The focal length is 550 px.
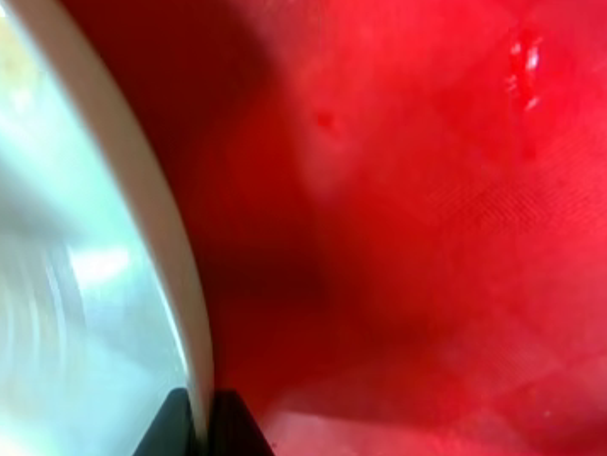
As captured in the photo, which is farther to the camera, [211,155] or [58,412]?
[58,412]

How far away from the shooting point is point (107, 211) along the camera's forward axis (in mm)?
88

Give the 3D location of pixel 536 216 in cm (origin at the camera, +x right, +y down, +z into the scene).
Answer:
(2.8, -0.1, 7.4)

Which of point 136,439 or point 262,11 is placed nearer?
point 262,11

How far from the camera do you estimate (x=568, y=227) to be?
0.241 feet

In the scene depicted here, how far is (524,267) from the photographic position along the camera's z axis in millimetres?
77

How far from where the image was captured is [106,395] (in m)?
0.107

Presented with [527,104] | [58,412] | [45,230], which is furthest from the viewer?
[58,412]

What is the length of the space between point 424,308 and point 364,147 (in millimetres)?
26

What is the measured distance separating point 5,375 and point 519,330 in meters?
0.103

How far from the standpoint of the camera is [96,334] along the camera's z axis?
10.1 cm

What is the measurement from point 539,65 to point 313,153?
29 millimetres

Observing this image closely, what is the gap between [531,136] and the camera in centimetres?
7.0

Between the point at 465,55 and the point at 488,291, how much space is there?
3.2 centimetres

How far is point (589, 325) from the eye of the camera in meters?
0.078

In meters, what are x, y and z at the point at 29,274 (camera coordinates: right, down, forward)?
(-0.053, 0.009, 0.100)

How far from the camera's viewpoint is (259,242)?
0.088m

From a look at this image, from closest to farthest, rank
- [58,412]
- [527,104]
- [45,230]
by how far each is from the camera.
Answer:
[527,104]
[45,230]
[58,412]

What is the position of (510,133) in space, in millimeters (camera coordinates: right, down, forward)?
(24, -11, 71)

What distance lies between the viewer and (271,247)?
87 millimetres

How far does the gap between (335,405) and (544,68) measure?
0.200 feet

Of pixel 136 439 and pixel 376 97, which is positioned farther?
pixel 136 439

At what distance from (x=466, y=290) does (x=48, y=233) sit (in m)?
0.070
